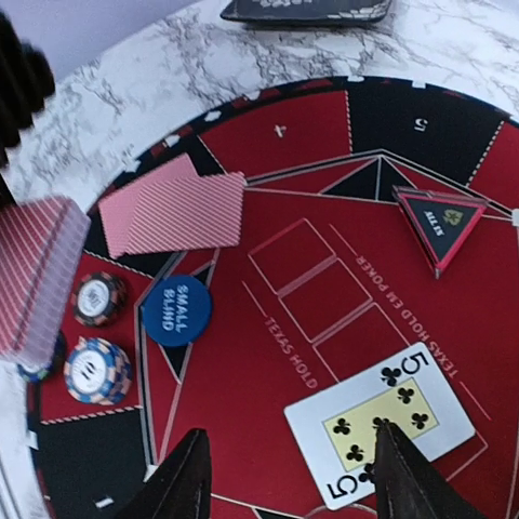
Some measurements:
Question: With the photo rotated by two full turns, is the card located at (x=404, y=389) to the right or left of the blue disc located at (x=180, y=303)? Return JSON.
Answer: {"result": "right"}

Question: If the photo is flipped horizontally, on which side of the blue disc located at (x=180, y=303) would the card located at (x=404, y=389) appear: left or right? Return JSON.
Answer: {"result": "left"}

